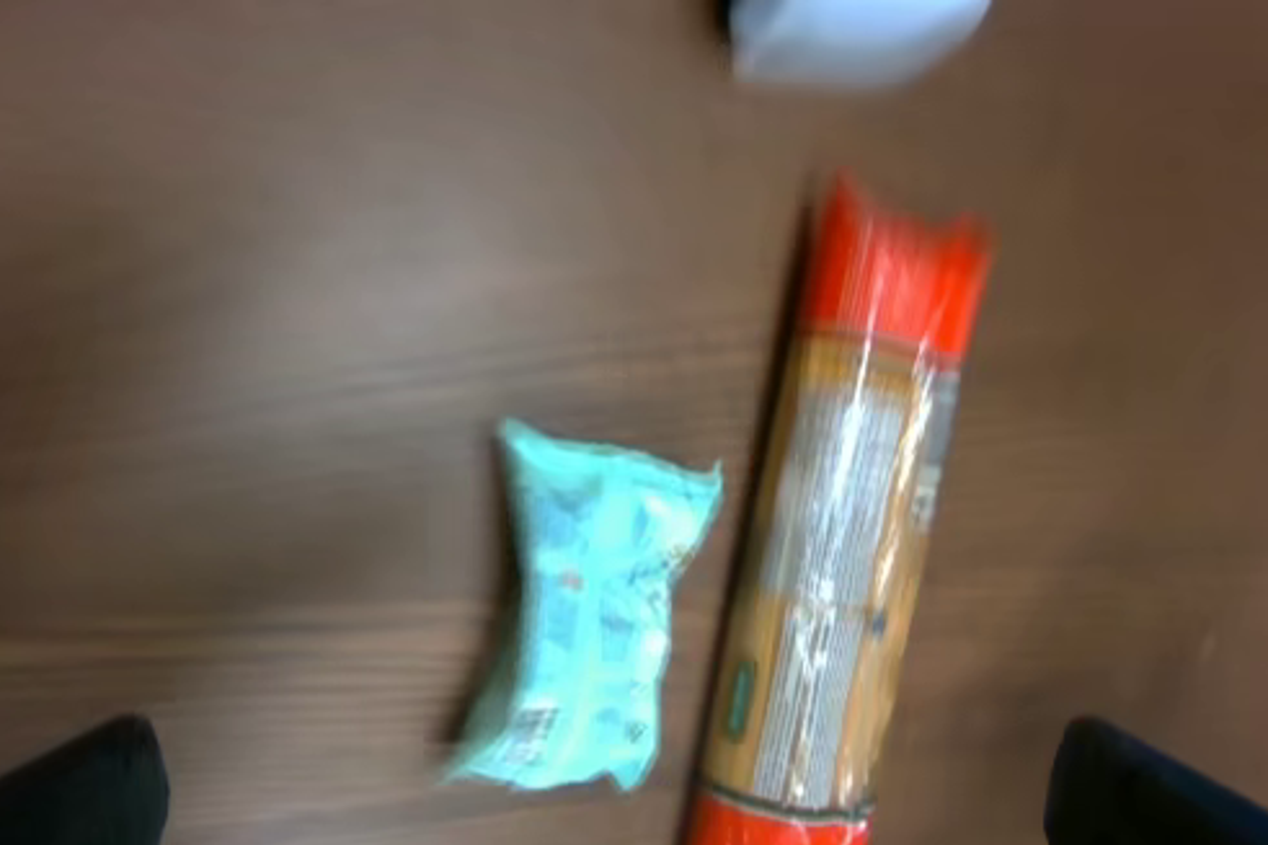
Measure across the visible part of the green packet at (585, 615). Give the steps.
Actual span ≈ 12.5 cm
Endpoints: (559, 783), (613, 447)
Apparent span = sqrt((613 - 559)^2 + (783 - 447)^2) = 340 px
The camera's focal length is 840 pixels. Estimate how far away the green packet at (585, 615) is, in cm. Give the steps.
Depth = focal length * actual span / apparent span = 840 * 12.5 / 340 = 30.9 cm
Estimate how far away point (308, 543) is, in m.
0.281
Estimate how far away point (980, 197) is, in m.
0.387
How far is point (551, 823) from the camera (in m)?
0.327
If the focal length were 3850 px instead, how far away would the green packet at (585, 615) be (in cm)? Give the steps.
Depth = focal length * actual span / apparent span = 3850 * 12.5 / 340 = 141.5 cm
